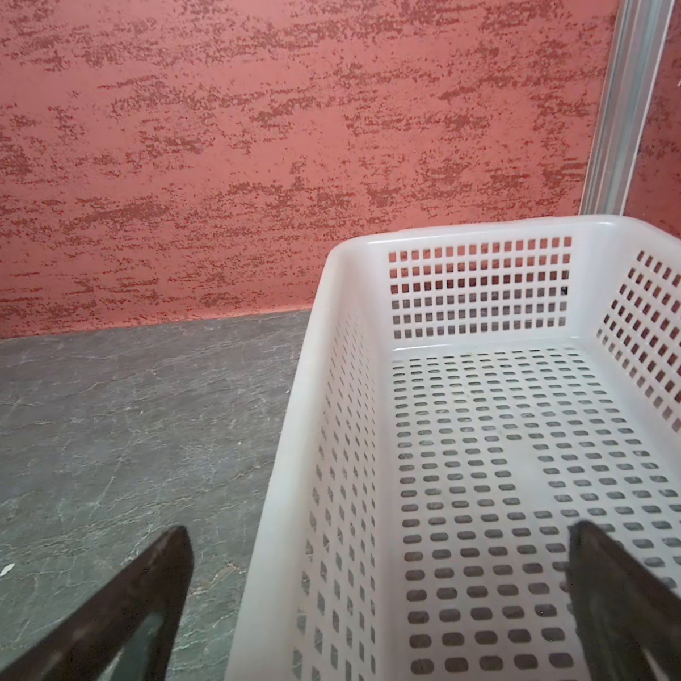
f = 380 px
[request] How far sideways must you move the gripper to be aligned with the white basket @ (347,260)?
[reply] I'd say 0.7 inches to the left.
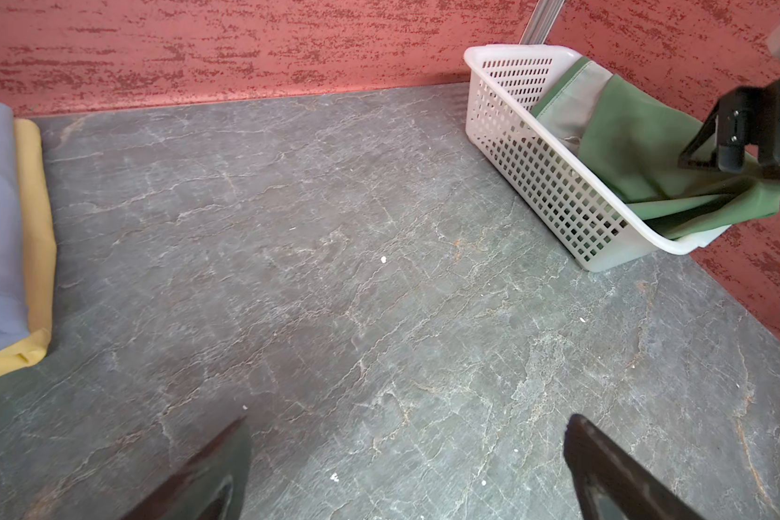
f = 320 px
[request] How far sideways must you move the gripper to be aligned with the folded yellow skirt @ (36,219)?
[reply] I'd say 11.4 inches to the left.
